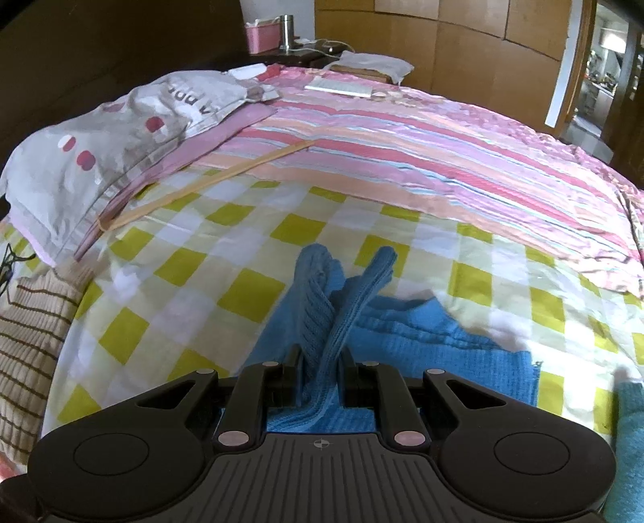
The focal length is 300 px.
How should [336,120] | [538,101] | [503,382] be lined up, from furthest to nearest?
[538,101] → [336,120] → [503,382]

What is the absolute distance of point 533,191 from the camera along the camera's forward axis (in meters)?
0.483

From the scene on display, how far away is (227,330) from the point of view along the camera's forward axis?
0.291 metres

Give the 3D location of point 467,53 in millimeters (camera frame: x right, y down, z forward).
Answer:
(920, -1424, 1344)

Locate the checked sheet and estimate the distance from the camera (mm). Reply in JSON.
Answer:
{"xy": [258, 294], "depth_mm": 320}

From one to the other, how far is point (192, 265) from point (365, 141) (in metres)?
0.439

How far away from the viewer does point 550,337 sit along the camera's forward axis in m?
0.272

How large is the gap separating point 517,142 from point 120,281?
93.9 cm

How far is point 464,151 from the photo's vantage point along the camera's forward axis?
0.566 m

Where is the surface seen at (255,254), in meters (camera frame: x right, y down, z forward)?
(-0.080, -0.028, 0.356)

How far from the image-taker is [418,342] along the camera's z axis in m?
0.269

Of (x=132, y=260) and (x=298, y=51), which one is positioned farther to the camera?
(x=298, y=51)

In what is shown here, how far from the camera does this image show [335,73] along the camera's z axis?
0.949m

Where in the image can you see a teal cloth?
(632, 443)

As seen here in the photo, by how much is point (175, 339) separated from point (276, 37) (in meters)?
1.436

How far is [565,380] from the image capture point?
23.8 cm

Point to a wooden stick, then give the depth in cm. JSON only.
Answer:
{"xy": [209, 179], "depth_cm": 49.4}

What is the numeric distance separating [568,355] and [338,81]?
1024mm

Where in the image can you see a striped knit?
(28, 334)

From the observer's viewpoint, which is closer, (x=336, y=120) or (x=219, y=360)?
(x=219, y=360)

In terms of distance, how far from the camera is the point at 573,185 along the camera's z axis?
51.8cm
